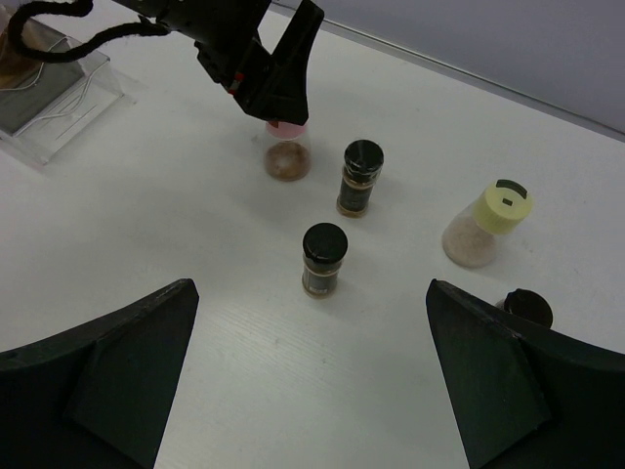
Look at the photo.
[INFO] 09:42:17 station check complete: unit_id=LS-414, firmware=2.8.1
Estimate how far from the lens the spot at pixel 541,328 is. (in m) A rough figure will do. Answer: 0.09 m
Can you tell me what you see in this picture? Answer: Several small spice-style jars with black, pink and yellowish lids stand on a white surface, with a black gripper or robot arm reaching in from the top, a clear box at the upper left and two dark gripper fingers at the bottom edge.
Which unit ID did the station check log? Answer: The logged unit ID is LS-414.
What's the distance to the yellow-capped jar at pixel 483,230 from the camera position (m)? A rough figure will do. Answer: 0.39 m
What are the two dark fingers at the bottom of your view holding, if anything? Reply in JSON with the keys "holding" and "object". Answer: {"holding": false, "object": null}
Check whether the spot at pixel 150,234 lies at a greater depth than the spot at pixel 569,403. Answer yes or no. Answer: Yes
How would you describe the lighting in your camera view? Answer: Dim and a bit grey
